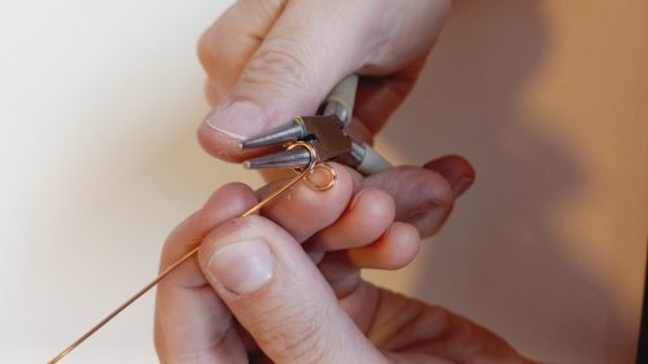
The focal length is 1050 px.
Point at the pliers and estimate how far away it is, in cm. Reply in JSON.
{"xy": [319, 137], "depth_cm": 24.3}
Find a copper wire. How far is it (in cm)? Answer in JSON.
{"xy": [193, 250], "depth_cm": 24.0}
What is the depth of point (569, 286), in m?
0.33
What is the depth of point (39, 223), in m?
0.33
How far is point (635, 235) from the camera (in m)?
0.32
